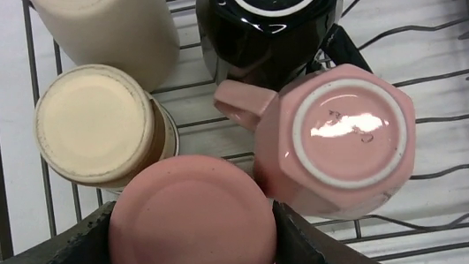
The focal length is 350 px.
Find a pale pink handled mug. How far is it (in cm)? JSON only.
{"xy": [335, 151], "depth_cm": 15.0}
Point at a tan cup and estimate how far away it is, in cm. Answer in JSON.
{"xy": [103, 130], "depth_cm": 18.2}
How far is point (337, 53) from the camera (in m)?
0.190
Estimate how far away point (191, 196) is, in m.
0.125
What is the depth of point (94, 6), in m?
0.164
